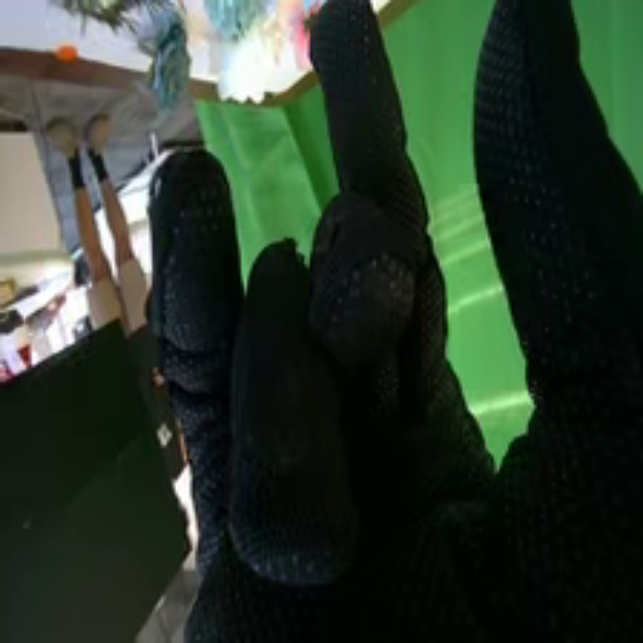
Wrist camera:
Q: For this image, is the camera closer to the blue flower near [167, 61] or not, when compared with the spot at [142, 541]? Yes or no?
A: yes
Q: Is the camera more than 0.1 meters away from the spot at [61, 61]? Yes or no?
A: yes
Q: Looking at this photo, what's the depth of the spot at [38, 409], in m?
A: roughly 0.593 meters
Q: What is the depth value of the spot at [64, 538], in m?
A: roughly 0.602 meters
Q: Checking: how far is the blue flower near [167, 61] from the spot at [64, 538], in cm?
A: roughly 61.4 centimeters
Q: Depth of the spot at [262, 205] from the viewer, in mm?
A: roughly 914 millimeters
